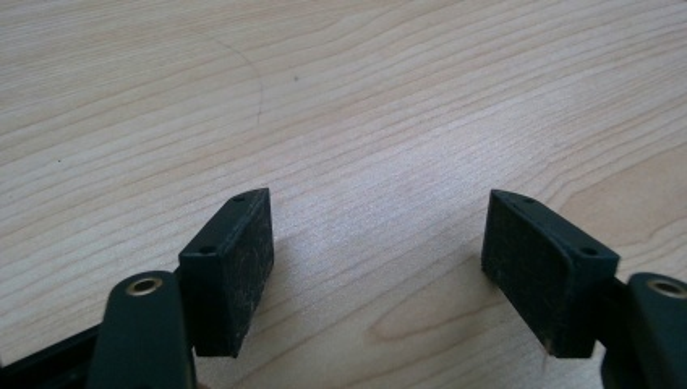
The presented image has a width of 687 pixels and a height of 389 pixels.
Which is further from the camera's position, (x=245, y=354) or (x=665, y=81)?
(x=665, y=81)

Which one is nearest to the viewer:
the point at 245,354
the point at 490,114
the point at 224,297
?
the point at 224,297

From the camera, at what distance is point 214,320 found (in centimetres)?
7.0

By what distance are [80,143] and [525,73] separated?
0.208 metres

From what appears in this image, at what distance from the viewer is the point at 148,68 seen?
17.0cm

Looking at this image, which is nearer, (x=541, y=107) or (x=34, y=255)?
(x=34, y=255)

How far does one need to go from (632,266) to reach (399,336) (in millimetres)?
93

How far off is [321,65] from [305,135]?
0.044 m

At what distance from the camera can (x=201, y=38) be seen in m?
0.183

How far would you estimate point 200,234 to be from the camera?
0.074 metres

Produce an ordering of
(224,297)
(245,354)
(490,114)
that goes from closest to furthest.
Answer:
(224,297) → (245,354) → (490,114)

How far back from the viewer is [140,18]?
0.189 m

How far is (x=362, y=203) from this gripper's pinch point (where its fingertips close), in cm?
2.8

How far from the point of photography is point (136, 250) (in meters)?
0.124

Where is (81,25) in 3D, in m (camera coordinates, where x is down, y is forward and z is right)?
(-0.087, 0.179, -0.135)

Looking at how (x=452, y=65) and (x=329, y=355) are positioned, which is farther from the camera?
(x=452, y=65)

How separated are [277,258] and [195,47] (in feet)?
0.406

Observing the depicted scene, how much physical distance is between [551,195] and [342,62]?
4.51 inches

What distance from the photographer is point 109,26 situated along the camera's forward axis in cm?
18.4

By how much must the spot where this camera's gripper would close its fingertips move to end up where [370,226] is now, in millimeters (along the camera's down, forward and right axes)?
(5, 24, 1)

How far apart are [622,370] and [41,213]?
17.7 cm

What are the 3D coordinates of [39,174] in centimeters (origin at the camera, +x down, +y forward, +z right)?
(-0.8, 13.6, -11.9)

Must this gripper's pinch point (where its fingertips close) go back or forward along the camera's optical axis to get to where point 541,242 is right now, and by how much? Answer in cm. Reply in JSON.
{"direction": "back", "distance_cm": 3.6}

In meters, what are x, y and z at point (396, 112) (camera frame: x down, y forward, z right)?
(-0.038, 0.163, 0.024)

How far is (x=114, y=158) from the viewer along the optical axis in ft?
0.466

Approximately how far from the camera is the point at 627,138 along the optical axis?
16.0 centimetres

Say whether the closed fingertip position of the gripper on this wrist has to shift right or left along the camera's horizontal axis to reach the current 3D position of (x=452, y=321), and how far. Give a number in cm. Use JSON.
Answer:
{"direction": "right", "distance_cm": 2.8}
